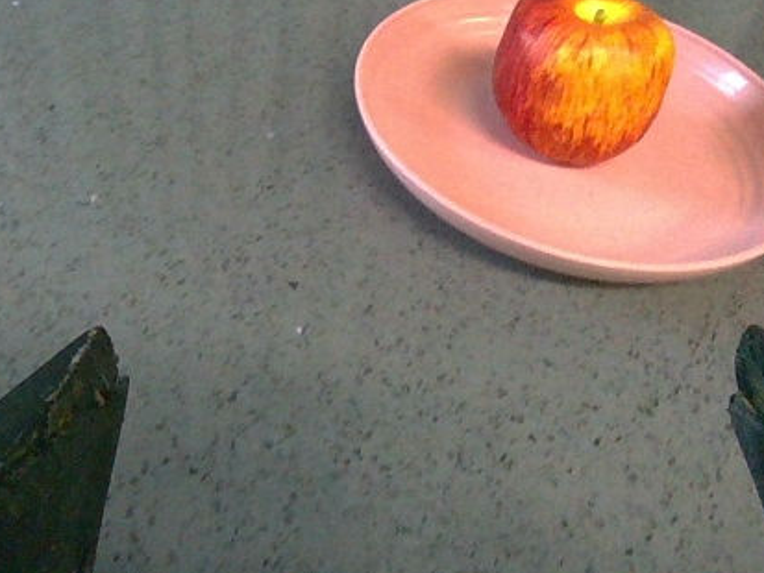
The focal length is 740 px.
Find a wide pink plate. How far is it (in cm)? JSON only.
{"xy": [720, 182], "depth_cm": 31.7}
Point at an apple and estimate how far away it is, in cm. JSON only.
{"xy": [583, 52], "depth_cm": 27.9}
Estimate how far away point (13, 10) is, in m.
0.39
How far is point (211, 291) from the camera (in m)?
0.26
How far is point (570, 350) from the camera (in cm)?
25.4
